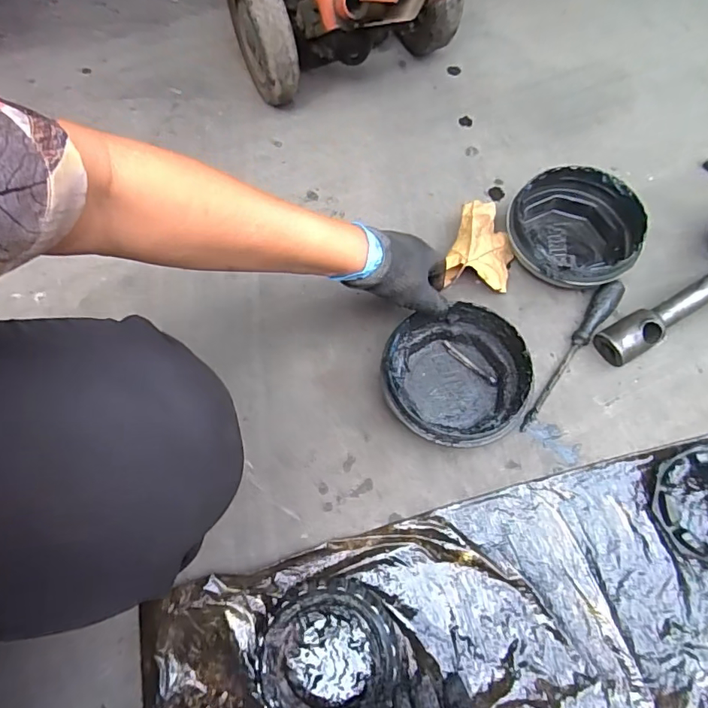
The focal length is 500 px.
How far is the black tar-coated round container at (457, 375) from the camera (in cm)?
56.4
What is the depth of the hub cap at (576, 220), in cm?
64.0
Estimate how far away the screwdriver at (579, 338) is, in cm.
59.9
